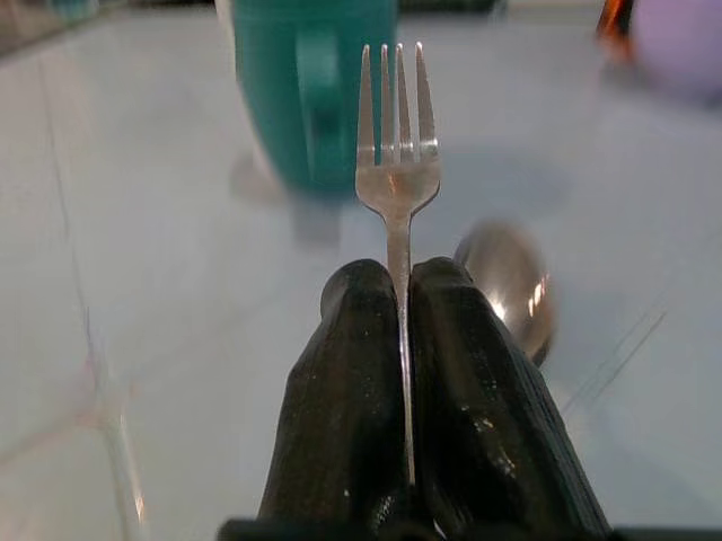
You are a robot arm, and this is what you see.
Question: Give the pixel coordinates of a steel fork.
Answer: (398, 185)

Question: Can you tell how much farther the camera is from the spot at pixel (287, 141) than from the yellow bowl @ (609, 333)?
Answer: I can't find the yellow bowl in this picture.

